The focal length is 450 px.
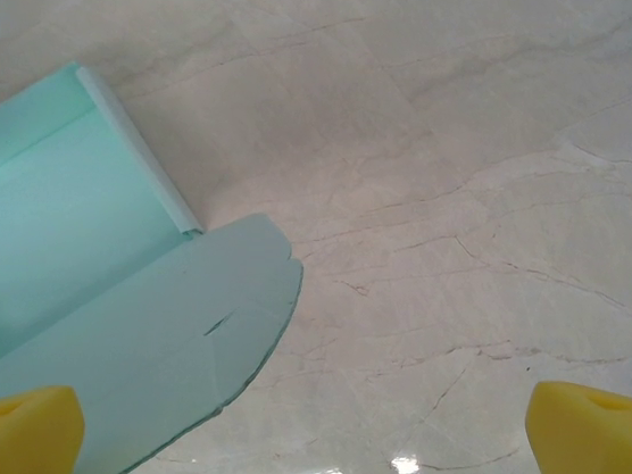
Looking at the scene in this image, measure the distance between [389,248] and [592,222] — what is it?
129 mm

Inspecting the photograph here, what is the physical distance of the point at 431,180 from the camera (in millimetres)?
273

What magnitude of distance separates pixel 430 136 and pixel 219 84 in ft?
0.430

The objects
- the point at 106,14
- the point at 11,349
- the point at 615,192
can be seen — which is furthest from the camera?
the point at 615,192

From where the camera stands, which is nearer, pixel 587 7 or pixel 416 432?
pixel 416 432

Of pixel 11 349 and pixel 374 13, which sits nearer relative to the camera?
pixel 11 349

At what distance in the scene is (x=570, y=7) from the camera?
0.955 ft

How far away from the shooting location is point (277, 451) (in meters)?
0.252

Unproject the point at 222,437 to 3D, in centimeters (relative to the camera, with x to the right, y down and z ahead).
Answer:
(-5.3, 11.4, 25.0)

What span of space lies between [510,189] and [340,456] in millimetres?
188

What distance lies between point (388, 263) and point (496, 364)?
88 mm

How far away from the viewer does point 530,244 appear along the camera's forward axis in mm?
276

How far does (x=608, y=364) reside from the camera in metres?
0.274

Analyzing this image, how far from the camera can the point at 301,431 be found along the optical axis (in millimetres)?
254

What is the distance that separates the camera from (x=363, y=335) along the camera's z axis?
26.2 centimetres

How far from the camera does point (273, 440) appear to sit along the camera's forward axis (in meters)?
0.252

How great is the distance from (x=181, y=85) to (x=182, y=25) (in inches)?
1.49

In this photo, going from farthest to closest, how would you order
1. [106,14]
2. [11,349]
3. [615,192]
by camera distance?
1. [615,192]
2. [106,14]
3. [11,349]

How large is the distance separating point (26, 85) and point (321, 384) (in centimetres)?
24.7

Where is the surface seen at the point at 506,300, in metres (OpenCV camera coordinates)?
(0.114, 0.038, 0.271)

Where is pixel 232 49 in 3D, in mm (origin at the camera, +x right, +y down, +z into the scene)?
(-51, -114, 268)

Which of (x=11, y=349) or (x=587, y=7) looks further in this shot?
(x=587, y=7)

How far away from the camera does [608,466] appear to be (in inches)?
2.85
